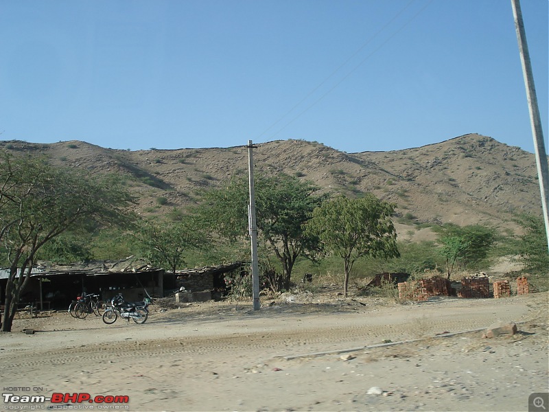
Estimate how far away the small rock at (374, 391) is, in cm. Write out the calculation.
Opposite edges: (366, 390), (383, 391)
Physical size ≈ 24.8 cm
Apparent size = √((383 − 366)² + (391 − 390)²) = 17 px
Focal length ≈ 520 px
Distance = focal length × physical size / apparent size = 520 × 24.8 / 17 = 758.6 cm
